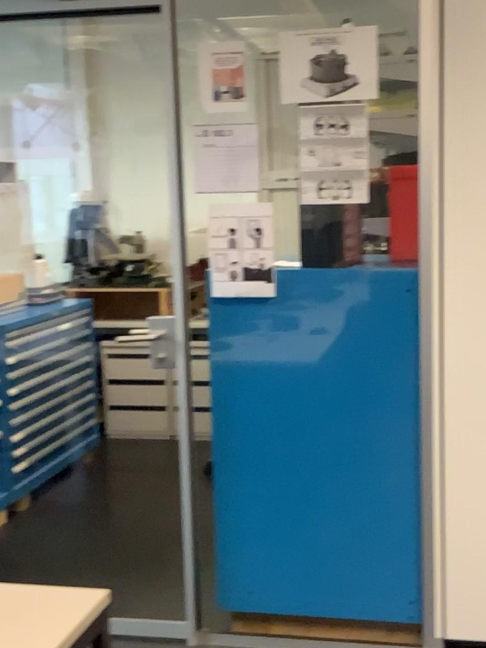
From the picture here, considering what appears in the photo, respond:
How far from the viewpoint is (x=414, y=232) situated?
2761 millimetres

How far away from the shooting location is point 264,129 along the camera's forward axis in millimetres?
2827

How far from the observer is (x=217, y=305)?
2.97 meters

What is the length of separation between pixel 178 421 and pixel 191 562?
0.50 meters

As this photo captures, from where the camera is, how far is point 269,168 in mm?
2855

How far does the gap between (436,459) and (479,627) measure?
564 millimetres

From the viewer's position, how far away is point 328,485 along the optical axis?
296 cm

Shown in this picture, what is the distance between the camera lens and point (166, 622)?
3202 mm

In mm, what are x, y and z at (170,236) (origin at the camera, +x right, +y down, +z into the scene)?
(-230, -279, 2934)

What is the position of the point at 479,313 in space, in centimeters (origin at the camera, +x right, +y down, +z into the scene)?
(72, -3, 275)

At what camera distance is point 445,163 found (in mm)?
2708

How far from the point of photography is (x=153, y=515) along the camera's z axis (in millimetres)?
4172

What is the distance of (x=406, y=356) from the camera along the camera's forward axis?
285 centimetres

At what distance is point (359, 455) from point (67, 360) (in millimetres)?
2530

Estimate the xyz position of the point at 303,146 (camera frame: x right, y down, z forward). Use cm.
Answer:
(18, -54, 279)
